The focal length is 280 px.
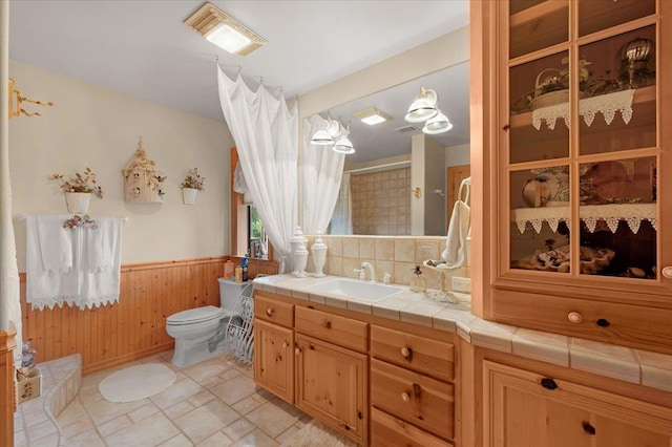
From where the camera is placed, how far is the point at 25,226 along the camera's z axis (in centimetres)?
206

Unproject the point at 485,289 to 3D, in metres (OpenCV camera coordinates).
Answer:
(0.64, 0.28, 1.18)

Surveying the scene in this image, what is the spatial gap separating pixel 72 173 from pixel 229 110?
1.51 m

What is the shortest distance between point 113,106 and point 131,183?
705mm

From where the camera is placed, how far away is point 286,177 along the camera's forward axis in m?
2.31

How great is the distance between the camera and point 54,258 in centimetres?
213

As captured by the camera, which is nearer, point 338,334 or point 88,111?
point 338,334

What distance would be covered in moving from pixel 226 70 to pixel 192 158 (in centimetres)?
121

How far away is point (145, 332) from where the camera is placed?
268 cm

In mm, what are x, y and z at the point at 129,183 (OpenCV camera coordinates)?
(-1896, -371, 2531)

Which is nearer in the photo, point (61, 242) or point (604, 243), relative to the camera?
point (604, 243)

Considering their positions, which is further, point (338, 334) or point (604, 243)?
point (338, 334)

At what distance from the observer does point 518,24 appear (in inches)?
44.8

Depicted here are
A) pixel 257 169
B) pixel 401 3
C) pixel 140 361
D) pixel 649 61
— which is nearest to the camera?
pixel 649 61

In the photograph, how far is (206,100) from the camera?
2.69m

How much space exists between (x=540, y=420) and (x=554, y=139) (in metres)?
1.05

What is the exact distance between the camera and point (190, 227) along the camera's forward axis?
301cm

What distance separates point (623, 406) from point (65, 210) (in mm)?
3457

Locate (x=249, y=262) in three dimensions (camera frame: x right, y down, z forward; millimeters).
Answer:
(-970, 441, 3086)

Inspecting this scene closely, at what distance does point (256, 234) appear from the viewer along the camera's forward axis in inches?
134

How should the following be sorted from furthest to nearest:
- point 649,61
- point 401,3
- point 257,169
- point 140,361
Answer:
1. point 140,361
2. point 257,169
3. point 401,3
4. point 649,61

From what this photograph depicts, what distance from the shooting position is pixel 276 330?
188cm

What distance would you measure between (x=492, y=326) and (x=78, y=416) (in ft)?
8.53
